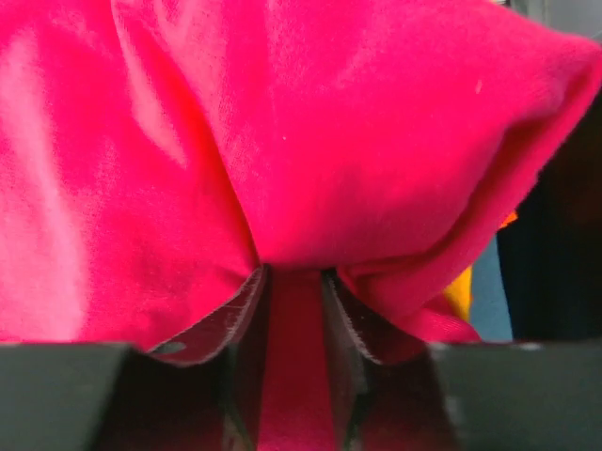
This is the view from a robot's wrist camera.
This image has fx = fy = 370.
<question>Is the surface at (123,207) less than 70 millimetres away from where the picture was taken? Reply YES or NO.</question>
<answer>NO.</answer>
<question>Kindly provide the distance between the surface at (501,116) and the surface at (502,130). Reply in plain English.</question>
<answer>My estimate is 4 millimetres.</answer>
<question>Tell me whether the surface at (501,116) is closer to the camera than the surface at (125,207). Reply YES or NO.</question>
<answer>YES.</answer>
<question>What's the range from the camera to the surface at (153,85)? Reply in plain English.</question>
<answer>I'd say 127 millimetres.</answer>
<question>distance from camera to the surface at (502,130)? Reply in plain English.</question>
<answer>The surface at (502,130) sits about 109 millimetres away.</answer>
